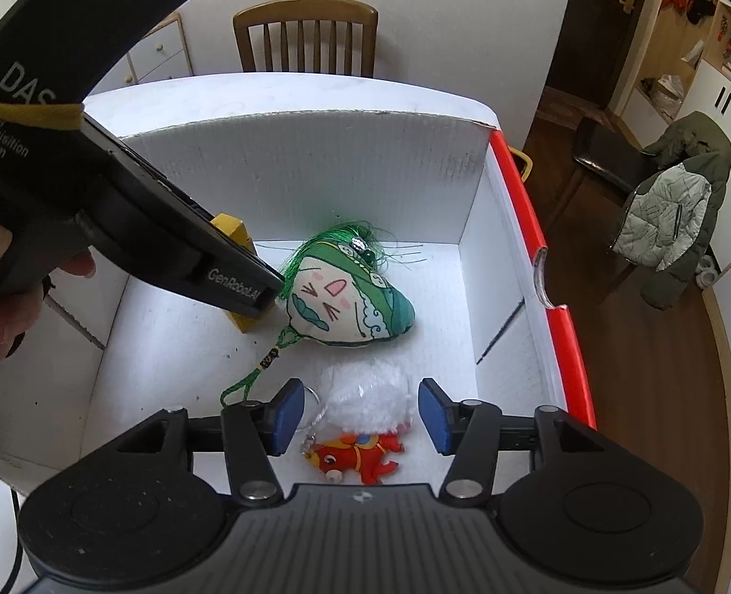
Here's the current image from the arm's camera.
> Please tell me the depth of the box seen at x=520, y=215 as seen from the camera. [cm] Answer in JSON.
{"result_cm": 14.9}
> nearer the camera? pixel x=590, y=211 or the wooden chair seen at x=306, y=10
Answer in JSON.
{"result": "wooden chair seen at x=306, y=10"}
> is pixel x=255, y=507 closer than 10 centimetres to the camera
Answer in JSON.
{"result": true}
